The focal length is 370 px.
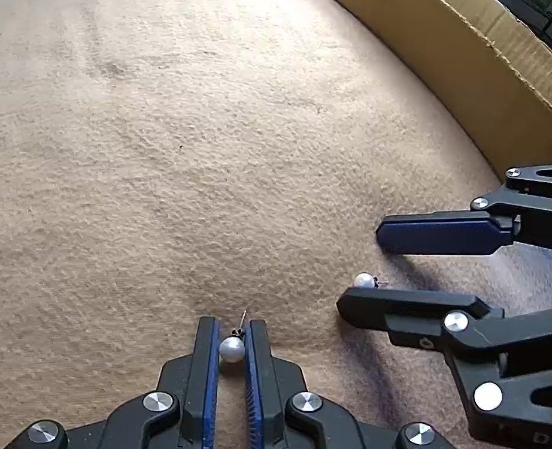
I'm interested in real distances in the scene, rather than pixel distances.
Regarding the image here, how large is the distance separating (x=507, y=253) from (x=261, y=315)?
0.152 meters

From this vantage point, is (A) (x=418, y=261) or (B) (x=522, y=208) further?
(A) (x=418, y=261)

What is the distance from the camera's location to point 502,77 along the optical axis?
178mm

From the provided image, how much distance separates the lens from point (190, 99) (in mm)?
165

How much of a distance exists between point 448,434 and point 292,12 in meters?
0.271

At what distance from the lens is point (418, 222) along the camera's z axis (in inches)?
5.68

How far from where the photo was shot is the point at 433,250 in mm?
145

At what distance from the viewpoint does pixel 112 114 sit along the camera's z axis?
14.9cm

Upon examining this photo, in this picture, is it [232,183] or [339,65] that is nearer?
[232,183]

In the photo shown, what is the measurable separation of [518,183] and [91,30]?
236mm

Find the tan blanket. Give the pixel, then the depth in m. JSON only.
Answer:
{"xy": [45, 188], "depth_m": 0.123}

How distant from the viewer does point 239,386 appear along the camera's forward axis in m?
0.112

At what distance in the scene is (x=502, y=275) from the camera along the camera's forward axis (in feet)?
0.568

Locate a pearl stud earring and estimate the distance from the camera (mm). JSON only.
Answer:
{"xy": [231, 349], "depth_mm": 114}

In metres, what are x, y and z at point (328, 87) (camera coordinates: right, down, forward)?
(0.032, -0.078, 0.201)

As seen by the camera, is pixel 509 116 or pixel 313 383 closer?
pixel 313 383

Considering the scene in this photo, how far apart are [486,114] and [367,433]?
209mm

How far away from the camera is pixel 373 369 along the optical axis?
5.04 inches

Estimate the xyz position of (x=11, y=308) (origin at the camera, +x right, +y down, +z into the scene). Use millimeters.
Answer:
(-89, 28, 99)
